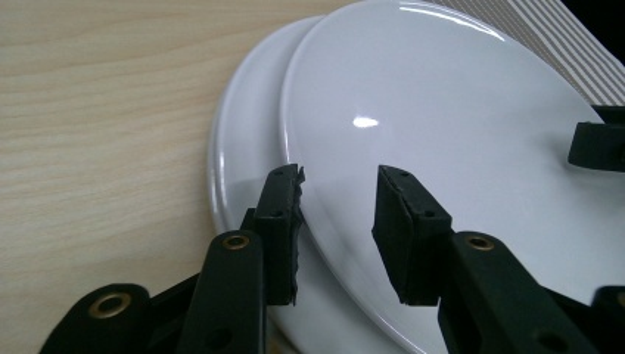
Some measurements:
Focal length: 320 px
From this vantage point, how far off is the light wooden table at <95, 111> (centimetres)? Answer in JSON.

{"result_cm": 12.8}

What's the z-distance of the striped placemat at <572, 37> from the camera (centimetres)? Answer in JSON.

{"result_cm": 38.3}

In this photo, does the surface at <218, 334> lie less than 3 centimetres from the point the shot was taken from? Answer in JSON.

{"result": false}

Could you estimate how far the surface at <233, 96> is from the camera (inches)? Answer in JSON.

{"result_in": 4.8}

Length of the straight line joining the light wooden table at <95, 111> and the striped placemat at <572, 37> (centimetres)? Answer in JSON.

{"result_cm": 49.6}

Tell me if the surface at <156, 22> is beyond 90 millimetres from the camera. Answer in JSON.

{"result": true}

